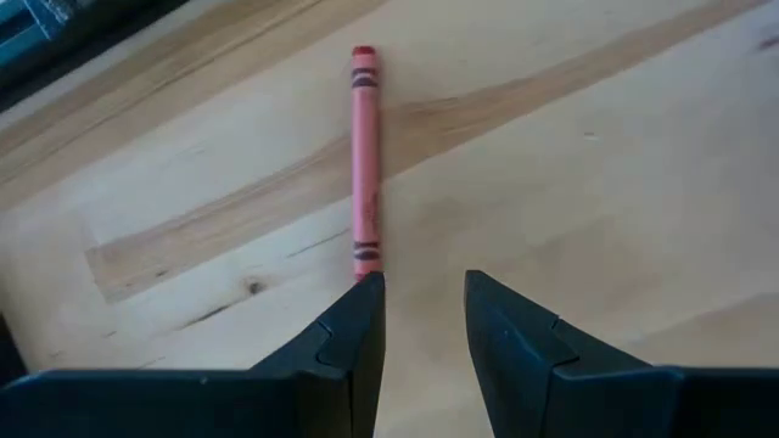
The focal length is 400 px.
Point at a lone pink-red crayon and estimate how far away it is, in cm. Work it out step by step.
Pixel: (363, 159)
Endpoints: (352, 163), (381, 162)
Span in pixels = sqrt((381 - 352)^2 + (163 - 162)^2) = 29 px
Actual span: about 1.1 cm
Distance from the camera = focal length * actual span / span in pixels = 400 * 1.1 / 29 = 15.2 cm
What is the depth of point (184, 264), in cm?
15.8
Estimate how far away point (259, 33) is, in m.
0.147
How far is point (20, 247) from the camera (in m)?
0.168
